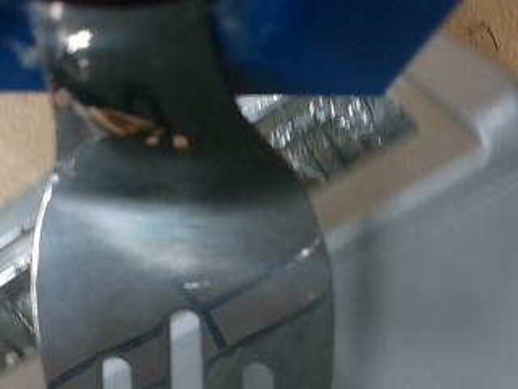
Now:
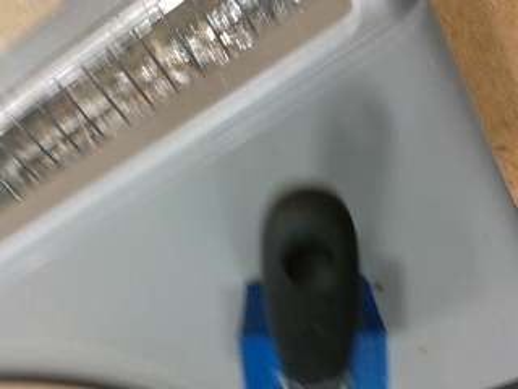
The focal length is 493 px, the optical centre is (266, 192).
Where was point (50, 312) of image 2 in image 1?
out of view
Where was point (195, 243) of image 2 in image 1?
out of view
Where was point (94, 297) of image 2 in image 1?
out of view
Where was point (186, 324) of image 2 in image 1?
out of view
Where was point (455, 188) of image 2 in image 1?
out of view
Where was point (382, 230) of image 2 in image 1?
out of view
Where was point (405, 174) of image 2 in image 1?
out of view
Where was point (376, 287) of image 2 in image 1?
out of view
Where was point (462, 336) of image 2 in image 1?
out of view
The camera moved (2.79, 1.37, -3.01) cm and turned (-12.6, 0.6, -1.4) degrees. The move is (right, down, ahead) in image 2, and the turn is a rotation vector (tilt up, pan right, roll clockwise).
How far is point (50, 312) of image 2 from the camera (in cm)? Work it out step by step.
Same point in image 1: out of view, so can't triangulate
Estimated depth ≈ 21.1 cm
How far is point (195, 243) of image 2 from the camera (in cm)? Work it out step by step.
Same point in image 1: out of view, so can't triangulate
Estimated depth ≈ 19.2 cm
